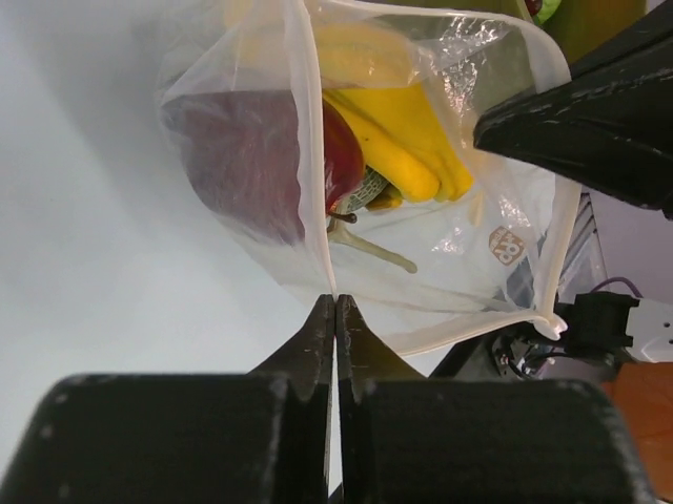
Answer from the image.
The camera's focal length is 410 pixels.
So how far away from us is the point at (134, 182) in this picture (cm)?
27 cm.
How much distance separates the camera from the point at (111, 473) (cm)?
3 cm.
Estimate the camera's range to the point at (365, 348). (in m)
0.10 m.
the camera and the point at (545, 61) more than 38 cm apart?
No.
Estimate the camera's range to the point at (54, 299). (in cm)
25 cm.
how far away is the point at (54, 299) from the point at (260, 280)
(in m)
0.14 m.
